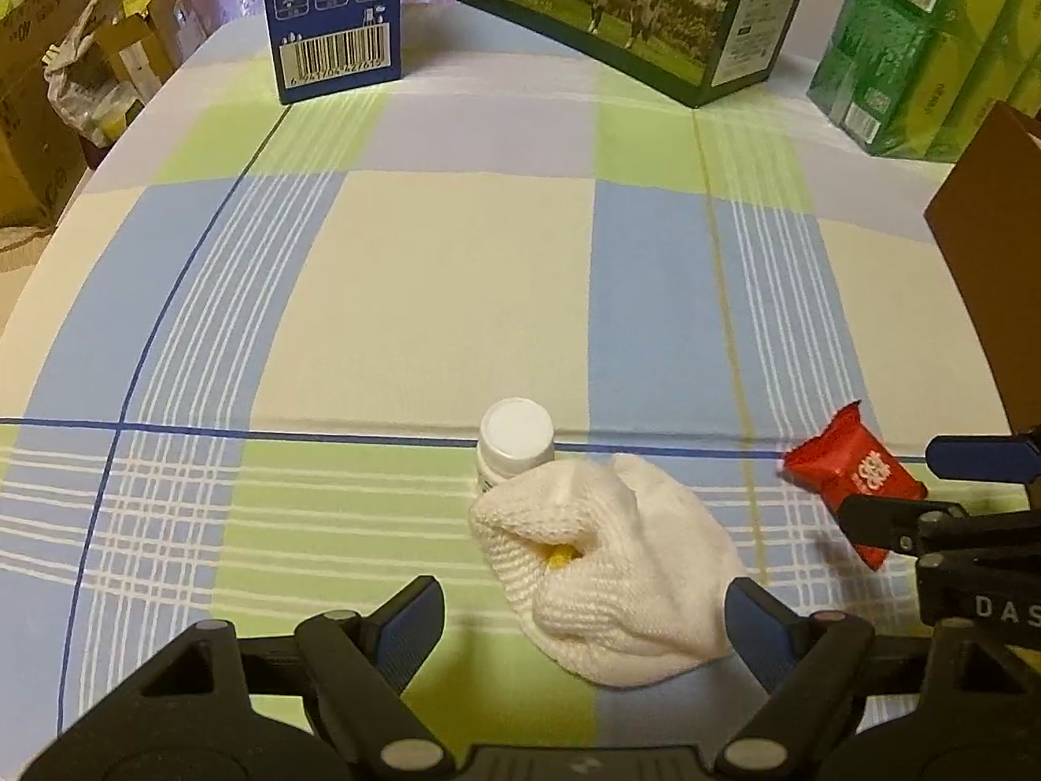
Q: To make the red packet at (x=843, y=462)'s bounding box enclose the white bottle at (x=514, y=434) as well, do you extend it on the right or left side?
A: left
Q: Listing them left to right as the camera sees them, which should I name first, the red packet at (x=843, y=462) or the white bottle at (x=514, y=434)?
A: the white bottle
